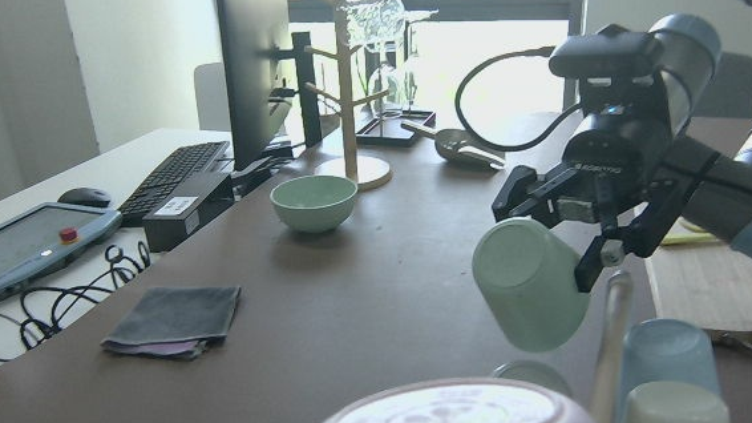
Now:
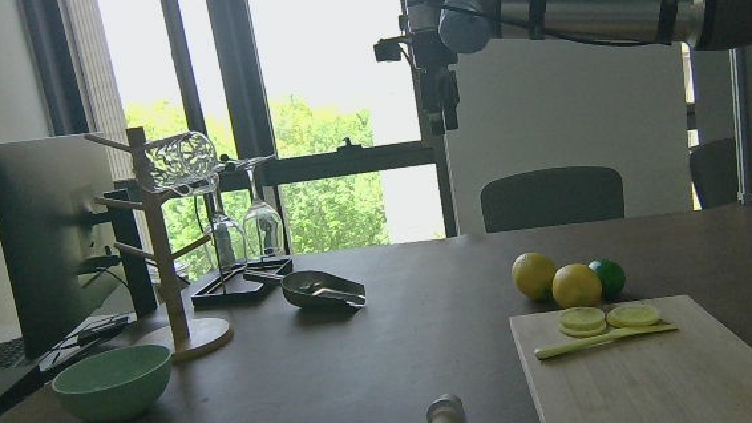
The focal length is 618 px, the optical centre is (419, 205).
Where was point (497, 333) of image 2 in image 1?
hidden
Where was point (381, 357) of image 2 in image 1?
hidden
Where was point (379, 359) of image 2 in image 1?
hidden
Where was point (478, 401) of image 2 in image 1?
hidden
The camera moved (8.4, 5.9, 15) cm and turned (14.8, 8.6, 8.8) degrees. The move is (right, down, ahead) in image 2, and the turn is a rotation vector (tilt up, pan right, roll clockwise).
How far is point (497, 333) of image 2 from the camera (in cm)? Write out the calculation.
Match in image 1: hidden, so can't triangulate
Estimated depth ≈ 82.9 cm
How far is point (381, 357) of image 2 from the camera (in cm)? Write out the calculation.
Match in image 1: hidden, so can't triangulate
Estimated depth ≈ 80.7 cm
